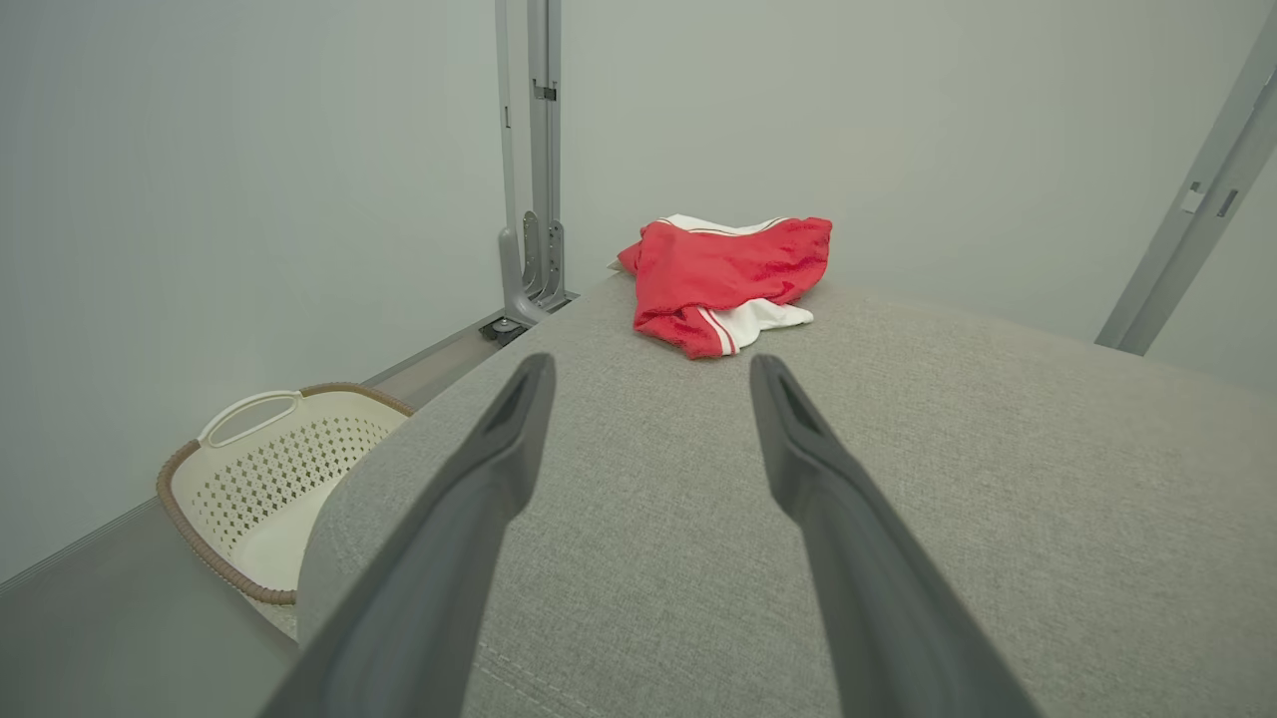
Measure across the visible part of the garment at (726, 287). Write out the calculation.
Actual span: about 15.1 cm
Edge pixels: (636, 285), (808, 290)
Span in pixels = sqrt((808 - 636)^2 + (290 - 285)^2) = 172 px
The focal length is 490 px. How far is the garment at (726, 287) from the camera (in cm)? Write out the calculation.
Distance = focal length * actual span / span in pixels = 490 * 15.1 / 172 = 43.0 cm
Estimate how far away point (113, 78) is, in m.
0.37
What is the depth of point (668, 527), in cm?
23.5
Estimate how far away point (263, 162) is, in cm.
49.3
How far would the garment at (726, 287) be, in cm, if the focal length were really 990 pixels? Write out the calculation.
Distance = focal length * actual span / span in pixels = 990 * 15.1 / 172 = 86.9 cm
